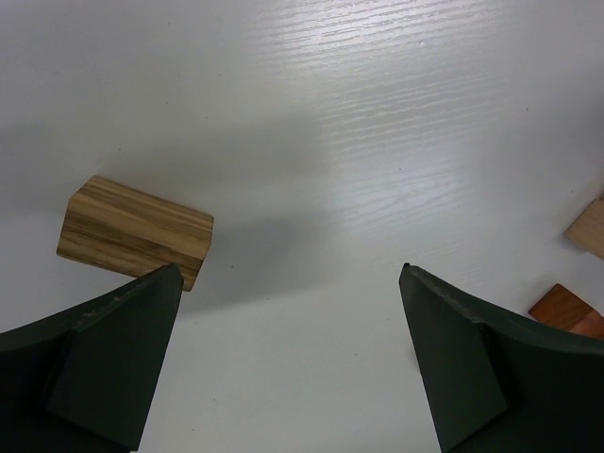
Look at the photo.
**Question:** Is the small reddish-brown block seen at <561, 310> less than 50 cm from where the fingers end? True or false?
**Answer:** True.

